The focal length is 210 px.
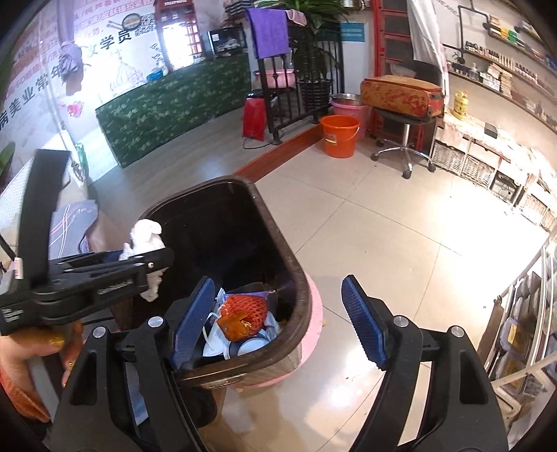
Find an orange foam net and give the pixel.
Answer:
[243, 307]

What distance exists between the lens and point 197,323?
8.6 centimetres

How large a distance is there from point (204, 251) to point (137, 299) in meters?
0.192

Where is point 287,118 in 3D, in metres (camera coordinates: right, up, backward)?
(0.052, 0.842, -1.525)

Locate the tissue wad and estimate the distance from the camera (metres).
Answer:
(144,234), 0.173 metres

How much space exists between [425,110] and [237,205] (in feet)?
3.752

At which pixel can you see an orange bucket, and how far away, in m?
(339, 136), 1.313 m

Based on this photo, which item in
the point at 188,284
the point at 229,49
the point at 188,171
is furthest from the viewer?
the point at 229,49

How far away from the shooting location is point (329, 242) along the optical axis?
943 millimetres

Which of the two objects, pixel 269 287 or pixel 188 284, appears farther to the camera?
pixel 269 287

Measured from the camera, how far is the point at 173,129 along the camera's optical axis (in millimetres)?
1907

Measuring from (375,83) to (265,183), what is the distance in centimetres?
95.3

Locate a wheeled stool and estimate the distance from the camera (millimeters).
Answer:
(403,145), 1255 millimeters

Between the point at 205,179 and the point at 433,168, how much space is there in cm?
154.9

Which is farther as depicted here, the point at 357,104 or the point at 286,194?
the point at 357,104

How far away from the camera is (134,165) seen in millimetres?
1700

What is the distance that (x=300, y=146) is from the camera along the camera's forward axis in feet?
5.028

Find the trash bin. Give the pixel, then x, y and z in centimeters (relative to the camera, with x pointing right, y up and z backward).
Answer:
[292,264], at (1.2, -3.6, -19.9)

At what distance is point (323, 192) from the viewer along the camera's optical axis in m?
1.196

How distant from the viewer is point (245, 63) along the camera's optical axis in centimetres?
209.0

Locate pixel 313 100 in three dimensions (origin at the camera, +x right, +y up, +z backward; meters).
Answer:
(0.281, 1.068, -1.585)

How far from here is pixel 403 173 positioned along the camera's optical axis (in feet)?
4.012
